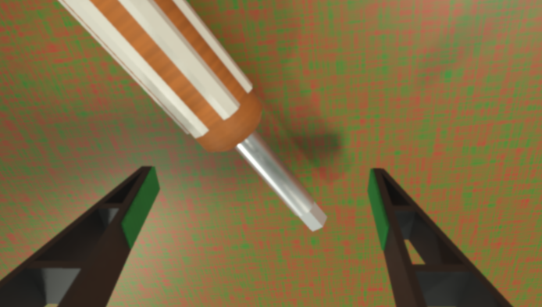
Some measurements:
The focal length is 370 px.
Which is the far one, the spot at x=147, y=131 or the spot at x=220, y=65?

The spot at x=147, y=131

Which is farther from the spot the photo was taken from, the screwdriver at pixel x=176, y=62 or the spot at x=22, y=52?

The spot at x=22, y=52

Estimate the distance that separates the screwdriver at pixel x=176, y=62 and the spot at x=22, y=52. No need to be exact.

6 centimeters

